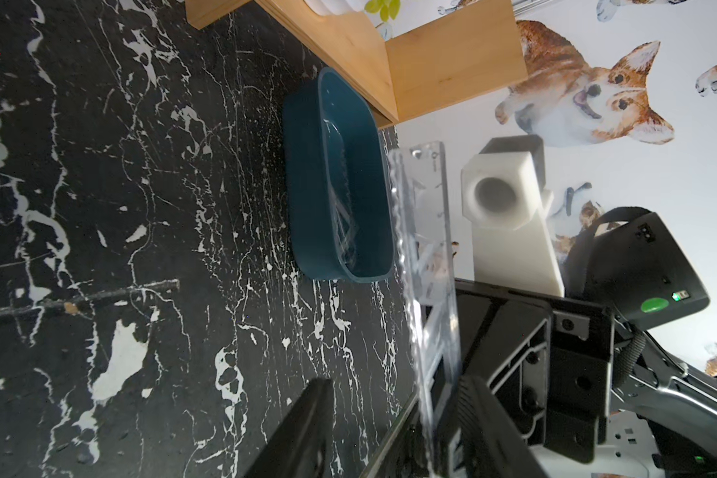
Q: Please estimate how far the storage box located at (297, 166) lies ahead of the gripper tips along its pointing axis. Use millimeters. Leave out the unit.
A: 280
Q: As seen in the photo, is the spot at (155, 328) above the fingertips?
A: yes
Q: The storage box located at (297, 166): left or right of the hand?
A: left
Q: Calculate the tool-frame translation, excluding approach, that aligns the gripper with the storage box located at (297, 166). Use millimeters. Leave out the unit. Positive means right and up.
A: [-112, -34]
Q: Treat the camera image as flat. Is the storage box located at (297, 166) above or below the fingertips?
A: above
